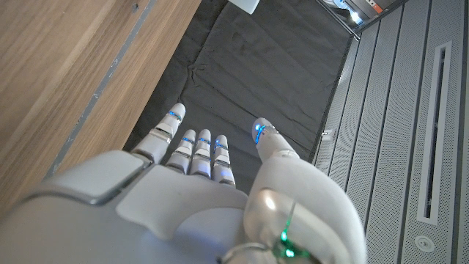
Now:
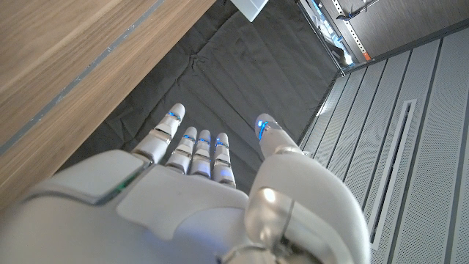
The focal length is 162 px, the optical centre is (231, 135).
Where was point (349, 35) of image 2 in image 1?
out of view
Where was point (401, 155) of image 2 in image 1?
[445, 111]
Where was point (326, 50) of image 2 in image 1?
[332, 15]
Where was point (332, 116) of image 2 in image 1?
[349, 87]
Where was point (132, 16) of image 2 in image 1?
[111, 50]
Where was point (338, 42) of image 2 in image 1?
[340, 3]
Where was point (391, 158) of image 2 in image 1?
[433, 117]
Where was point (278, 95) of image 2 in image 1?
[289, 82]
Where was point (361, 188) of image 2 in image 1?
[401, 158]
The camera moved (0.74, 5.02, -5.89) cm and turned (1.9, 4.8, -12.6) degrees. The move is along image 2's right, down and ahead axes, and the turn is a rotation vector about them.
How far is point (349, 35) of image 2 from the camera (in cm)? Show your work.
Match in image 1: out of view, so can't triangulate
Estimated depth ≈ 199.5 cm
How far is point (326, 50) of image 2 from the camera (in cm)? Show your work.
Match in image 1: (332, 15)
Lens distortion: small, but non-square pixels can throw off triangulation
Estimated depth ≈ 114.3 cm
